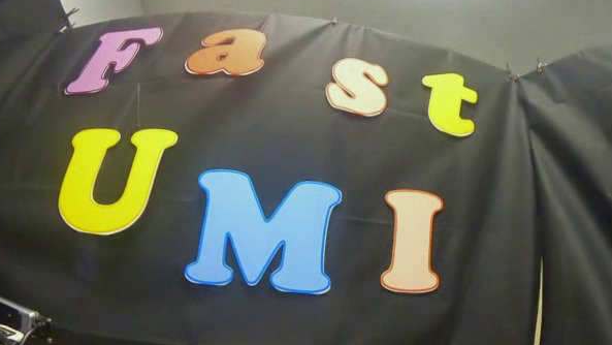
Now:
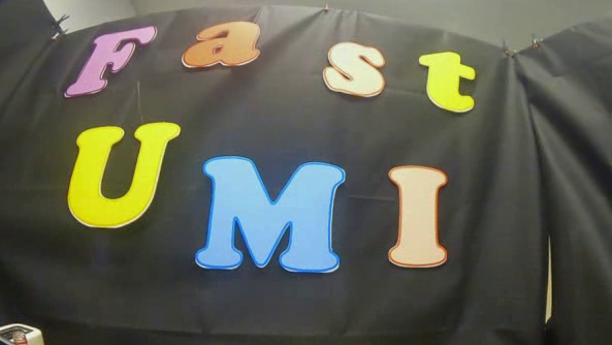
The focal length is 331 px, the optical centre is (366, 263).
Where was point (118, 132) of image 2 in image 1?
[114, 136]
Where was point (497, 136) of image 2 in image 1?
[496, 162]
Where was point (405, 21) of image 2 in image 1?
[411, 39]
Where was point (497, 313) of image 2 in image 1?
[486, 339]
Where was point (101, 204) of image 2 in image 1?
[92, 209]
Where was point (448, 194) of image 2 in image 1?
[443, 220]
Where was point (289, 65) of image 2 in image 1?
[292, 78]
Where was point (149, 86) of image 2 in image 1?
[149, 90]
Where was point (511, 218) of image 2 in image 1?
[504, 245]
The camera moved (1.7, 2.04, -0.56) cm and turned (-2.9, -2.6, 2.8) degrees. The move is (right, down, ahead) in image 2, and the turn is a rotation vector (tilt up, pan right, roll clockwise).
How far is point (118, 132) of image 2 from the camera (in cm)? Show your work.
In image 1: (114, 136)
Lens distortion: too large to triangulate
Depth: about 59.7 cm
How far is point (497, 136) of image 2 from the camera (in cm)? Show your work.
In image 1: (496, 162)
Lens distortion: too large to triangulate
Depth: about 85.6 cm
